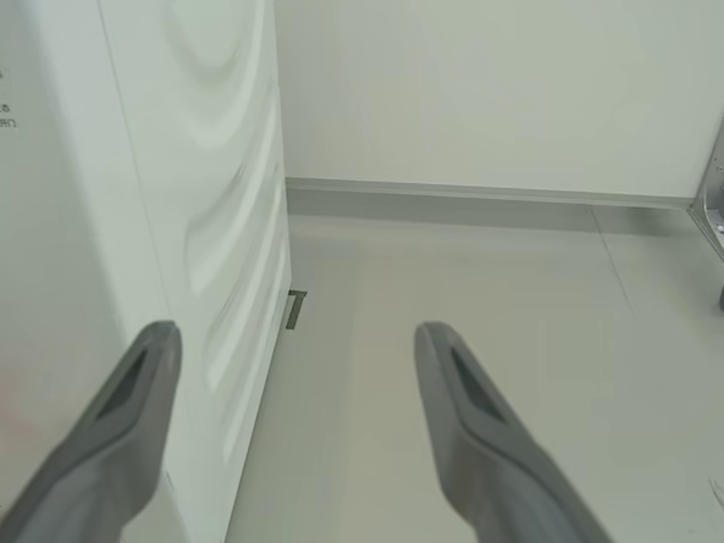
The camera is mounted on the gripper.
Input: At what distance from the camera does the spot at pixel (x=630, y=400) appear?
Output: Roughly 28.5 inches from the viewpoint.
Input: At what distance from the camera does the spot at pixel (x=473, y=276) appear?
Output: Roughly 36.3 inches from the viewpoint.
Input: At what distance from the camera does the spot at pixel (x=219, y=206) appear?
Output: Roughly 19.2 inches from the viewpoint.
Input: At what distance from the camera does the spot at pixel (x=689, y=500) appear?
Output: Roughly 24.1 inches from the viewpoint.
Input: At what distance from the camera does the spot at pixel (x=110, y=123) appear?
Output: Roughly 11.1 inches from the viewpoint.
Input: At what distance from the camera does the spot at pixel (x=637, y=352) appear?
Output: Roughly 31.3 inches from the viewpoint.
